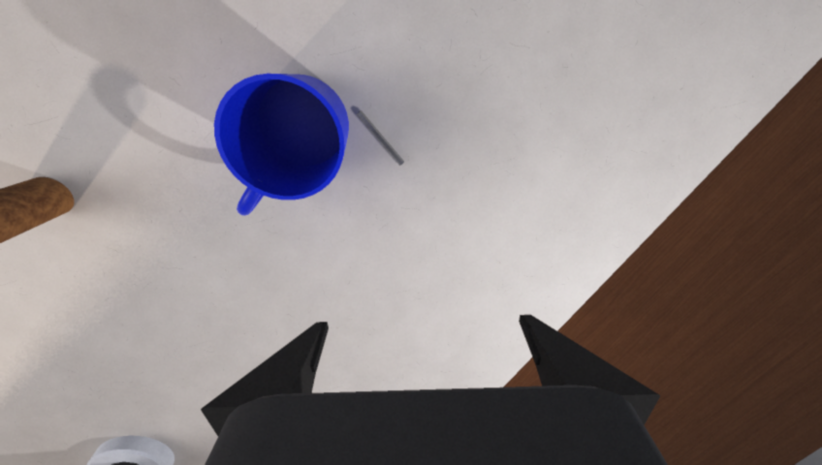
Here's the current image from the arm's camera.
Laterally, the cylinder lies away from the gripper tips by 29.2 cm to the left.
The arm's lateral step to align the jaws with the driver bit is 3.3 cm to the left.
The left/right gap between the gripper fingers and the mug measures 11.7 cm to the left.
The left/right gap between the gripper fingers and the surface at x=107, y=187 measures 26.9 cm to the left.
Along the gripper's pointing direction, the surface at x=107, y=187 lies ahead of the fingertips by 15.9 cm.
